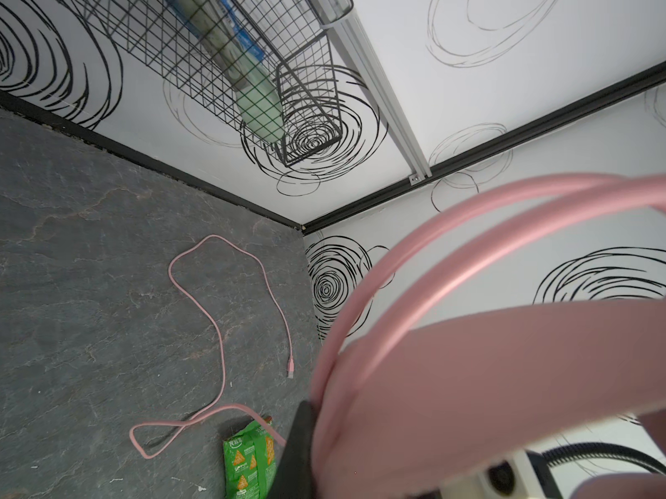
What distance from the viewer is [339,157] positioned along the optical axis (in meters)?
0.676

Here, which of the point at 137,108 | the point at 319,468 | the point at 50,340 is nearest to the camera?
the point at 319,468

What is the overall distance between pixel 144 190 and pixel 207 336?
0.899 feet

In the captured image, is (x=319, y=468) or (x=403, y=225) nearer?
(x=319, y=468)

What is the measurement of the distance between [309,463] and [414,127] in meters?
0.663

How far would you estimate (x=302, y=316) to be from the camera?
792 millimetres

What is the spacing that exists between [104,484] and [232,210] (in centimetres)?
49.9

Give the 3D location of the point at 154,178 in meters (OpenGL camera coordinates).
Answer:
(-0.338, 0.126, -0.513)

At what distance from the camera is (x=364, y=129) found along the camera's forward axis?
60.8 centimetres

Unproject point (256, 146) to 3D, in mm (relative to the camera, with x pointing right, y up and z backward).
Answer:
(-165, 205, -590)

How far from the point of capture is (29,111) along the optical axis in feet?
1.279

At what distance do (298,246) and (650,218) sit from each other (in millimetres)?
799

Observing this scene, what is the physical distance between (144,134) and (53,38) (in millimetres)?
164

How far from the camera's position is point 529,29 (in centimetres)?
46.4

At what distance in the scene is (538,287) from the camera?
65.0 cm

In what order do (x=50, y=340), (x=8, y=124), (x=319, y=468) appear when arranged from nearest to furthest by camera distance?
(x=319, y=468) < (x=50, y=340) < (x=8, y=124)

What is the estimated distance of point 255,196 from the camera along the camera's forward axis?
750 mm

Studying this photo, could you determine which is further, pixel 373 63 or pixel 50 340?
pixel 373 63

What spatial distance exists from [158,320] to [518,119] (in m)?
0.851

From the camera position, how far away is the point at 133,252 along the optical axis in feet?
1.450

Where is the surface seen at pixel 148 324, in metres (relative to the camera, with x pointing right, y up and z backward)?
(-0.296, -0.112, -0.432)

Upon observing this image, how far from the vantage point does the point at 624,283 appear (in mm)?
586
